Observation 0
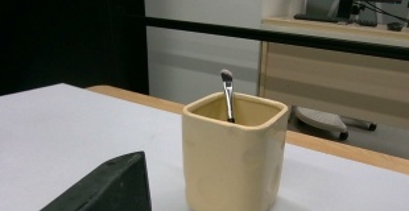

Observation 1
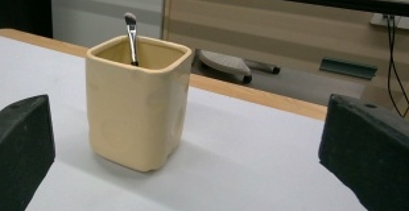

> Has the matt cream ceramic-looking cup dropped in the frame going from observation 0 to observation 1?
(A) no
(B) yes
A
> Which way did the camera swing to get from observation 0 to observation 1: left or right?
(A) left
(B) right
B
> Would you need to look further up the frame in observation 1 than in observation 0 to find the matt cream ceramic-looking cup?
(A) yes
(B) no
A
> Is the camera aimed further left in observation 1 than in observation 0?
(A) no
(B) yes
A
